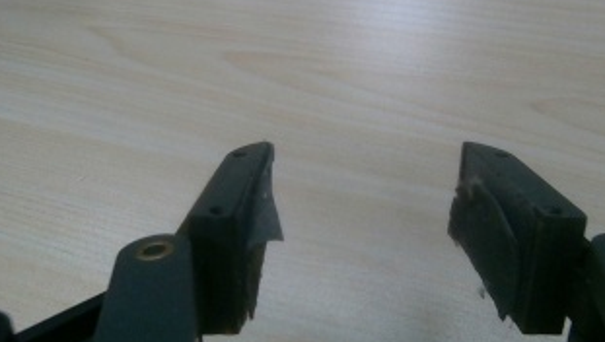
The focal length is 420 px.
Operator: Guess how far point (567, 103) is from the lens. Report lengths in inches.
Robot: 6.8 inches.
Operator: Estimate the depth separation of point (28, 49) relative to point (296, 232). Report lengths in inches.
Robot: 3.1 inches.
Operator: How much greater is the camera distance to point (423, 140) than to point (497, 197), in inches?
Robot: 3.5 inches.
Operator: I want to know how far point (467, 55) is from the camera. Report lengths in inches.
Robot: 7.7 inches.
Operator: What's the z-distance of point (166, 133) from the camera, in inches?
Robot: 7.5 inches.
